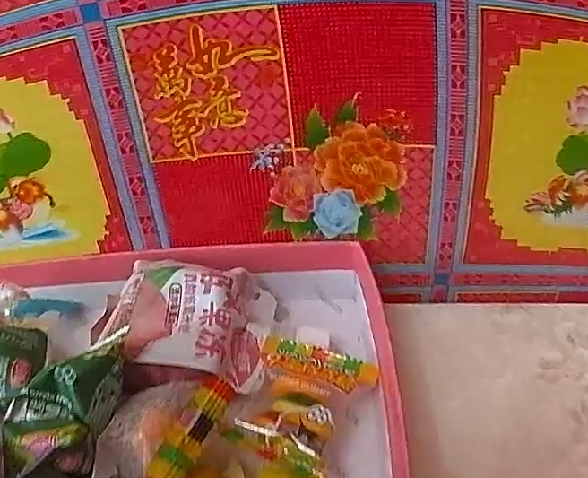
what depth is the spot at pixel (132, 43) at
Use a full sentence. The z-distance from the camera to the spot at pixel (132, 43) is 8.5 inches.
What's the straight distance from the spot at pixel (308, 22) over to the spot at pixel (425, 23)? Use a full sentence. The spot at pixel (308, 22) and the spot at pixel (425, 23) are 1.9 inches apart.
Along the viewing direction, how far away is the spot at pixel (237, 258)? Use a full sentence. The depth of the spot at pixel (237, 258) is 10.7 inches.
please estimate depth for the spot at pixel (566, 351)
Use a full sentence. Measured from the camera, the spot at pixel (566, 351) is 9.6 inches away.
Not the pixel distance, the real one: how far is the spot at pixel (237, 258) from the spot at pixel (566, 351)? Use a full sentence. The segment joining the spot at pixel (237, 258) and the spot at pixel (566, 351) has a length of 6.7 inches.
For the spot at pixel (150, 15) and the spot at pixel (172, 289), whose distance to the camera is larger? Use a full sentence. Between the spot at pixel (172, 289) and the spot at pixel (150, 15), the one that lies farther from the camera is the spot at pixel (172, 289).
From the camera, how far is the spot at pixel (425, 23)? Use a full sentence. Along the camera's viewing axis, the spot at pixel (425, 23) is 8.4 inches out.
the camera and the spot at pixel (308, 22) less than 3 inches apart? No.
